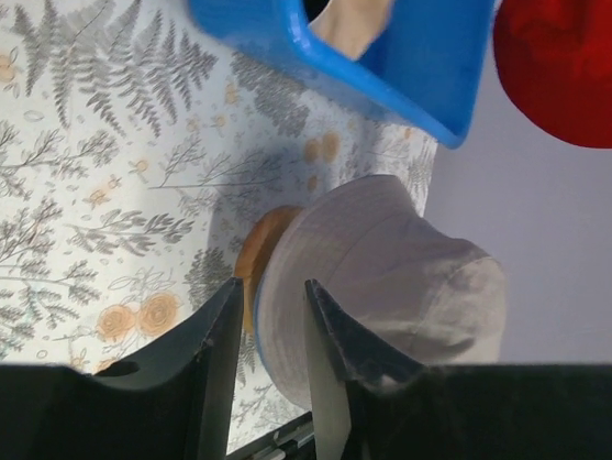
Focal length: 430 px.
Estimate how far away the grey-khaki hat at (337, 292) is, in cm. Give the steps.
Real size: about 19.7 cm
Edges: (254, 314), (488, 254)
Size in the image = sqrt((488 - 254)^2 + (314 - 254)^2) = 242 px
Depth = focal length * real size / size in the image = 430 * 19.7 / 242 = 35.0 cm
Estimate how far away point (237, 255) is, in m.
0.431
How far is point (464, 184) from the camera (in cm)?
83.6
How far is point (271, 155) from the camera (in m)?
0.442
